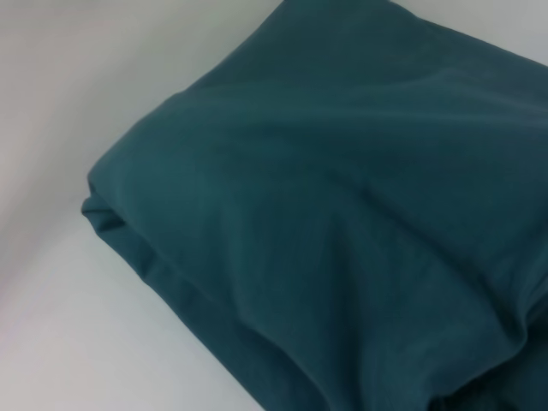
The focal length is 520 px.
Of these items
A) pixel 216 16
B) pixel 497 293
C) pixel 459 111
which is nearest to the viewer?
pixel 497 293

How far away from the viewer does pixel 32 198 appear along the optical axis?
395 mm

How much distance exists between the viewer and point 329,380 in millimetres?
255

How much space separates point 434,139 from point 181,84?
0.202 metres

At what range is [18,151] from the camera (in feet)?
1.395

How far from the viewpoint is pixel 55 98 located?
0.444 metres

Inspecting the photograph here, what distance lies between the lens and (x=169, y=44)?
43.1cm

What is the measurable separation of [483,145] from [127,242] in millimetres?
221

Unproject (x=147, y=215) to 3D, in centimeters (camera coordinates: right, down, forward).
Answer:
(-7.7, 0.5, 30.4)

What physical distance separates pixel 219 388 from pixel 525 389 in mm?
151

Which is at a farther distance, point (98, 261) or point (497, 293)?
point (98, 261)

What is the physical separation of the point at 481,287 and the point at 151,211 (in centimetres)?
18.4

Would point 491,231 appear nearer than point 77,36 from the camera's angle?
Yes

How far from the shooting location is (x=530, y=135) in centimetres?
28.6

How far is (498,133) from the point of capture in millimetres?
292

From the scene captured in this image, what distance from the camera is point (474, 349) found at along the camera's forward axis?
241 mm

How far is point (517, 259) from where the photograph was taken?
0.843 ft

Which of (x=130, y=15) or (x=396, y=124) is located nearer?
(x=396, y=124)

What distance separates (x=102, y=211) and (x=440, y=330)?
222mm

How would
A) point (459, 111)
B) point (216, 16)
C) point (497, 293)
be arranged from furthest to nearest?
point (216, 16) > point (459, 111) > point (497, 293)

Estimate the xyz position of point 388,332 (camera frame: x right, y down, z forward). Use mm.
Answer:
(54, 62, 257)

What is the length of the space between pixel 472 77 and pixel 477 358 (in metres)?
0.172

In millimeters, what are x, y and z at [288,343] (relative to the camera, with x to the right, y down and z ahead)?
(5, 70, 266)
